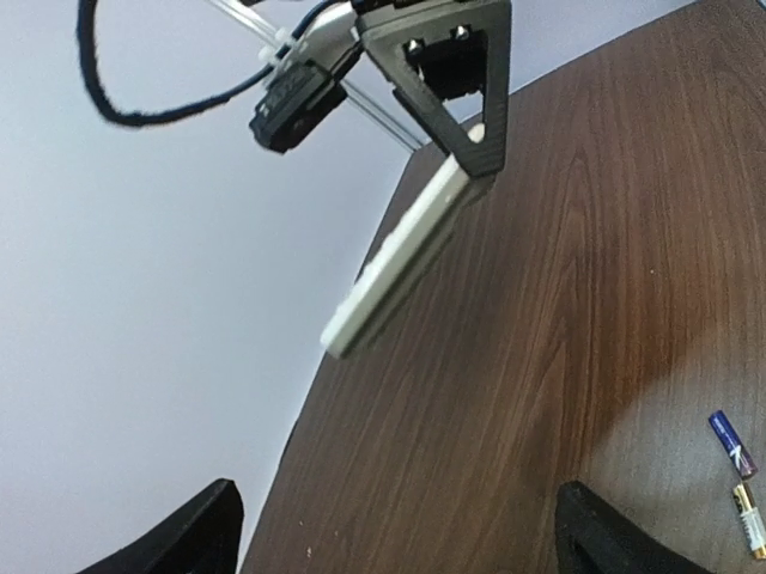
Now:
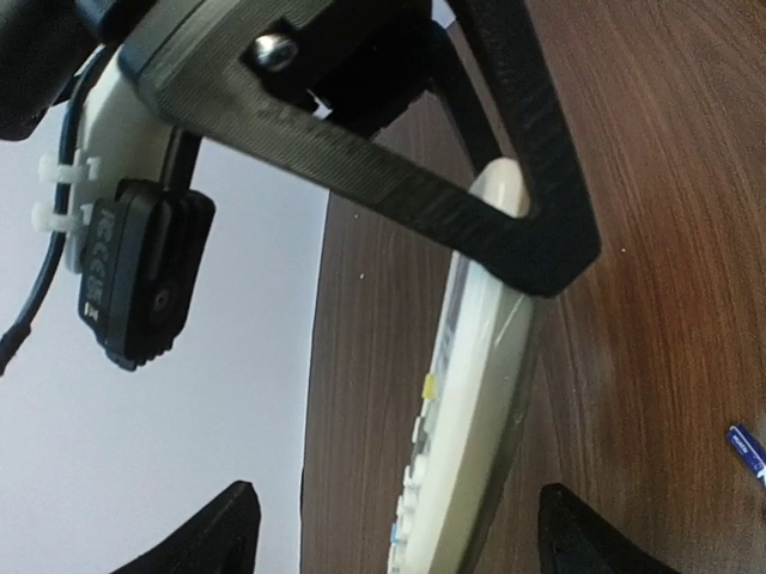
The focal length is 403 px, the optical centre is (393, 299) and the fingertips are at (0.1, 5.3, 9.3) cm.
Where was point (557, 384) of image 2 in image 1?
[573, 365]
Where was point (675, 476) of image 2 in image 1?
[660, 452]
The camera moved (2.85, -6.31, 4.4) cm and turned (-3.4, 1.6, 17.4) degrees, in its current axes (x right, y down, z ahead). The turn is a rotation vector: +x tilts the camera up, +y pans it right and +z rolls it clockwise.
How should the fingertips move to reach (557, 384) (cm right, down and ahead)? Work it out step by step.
In image 1: (573, 365)
Lens distortion: significant, but it mostly cancels in the depth
Corrected for the turn = (573, 365) rotated by (3.4, -1.6, -17.4) degrees = (567, 286)
Shift in y = 286 - 384 = -98 px
Pixels from centre = 286 - 299 = -13 px
Depth = (focal length × move down - pixels from centre × move ahead) / shift = (403 × (-6.31) - (-13) × 4.4) / (-98) = (-2542.93 - (-57.2)) / (-98) = -2485.73 / (-98) = 25.4 cm
Right of the camera ≈ 11.0 cm
Down from the camera ≈ 5.8 cm
From the fingertips = (right, down, depth) - fingertips = (11.0, 5.8, 25.4) - (0.1, 5.3, 9.3) = (10.9, 0.5, 16.1) cm
Between the fingers? no
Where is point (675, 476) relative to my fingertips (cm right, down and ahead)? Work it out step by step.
In image 1: (660, 452)
Lens distortion: too large to triangulate
Depth ≈ 16.1 cm
Right of the camera ≈ 14.7 cm
Down from the camera ≈ 9.2 cm
From the fingertips = (right, down, depth) - fingertips = (14.7, 9.2, 16.1) - (0.1, 5.3, 9.3) = (14.6, 3.9, 6.8) cm
Between the fingers? no
